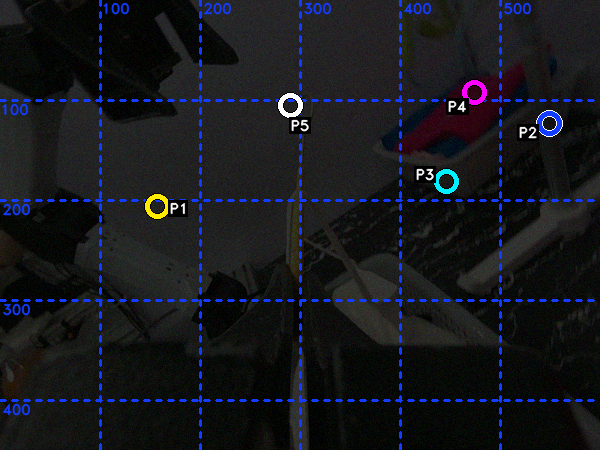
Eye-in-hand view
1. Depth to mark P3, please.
26.8 in
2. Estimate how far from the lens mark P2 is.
17.4 in
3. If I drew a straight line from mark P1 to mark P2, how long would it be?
29.1 in
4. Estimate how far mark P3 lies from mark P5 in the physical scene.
14.8 in
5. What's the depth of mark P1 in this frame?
32.4 in
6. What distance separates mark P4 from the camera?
29.4 in
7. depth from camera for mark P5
32.4 in
